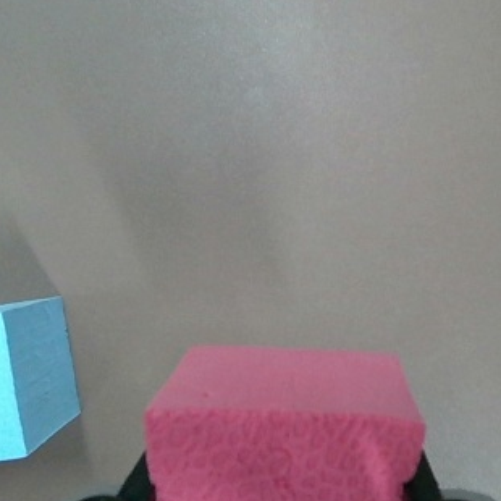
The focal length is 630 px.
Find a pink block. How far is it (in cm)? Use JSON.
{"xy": [286, 450], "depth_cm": 12.5}
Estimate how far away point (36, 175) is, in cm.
30.5
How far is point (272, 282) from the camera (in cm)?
31.0
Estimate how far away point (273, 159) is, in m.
0.308
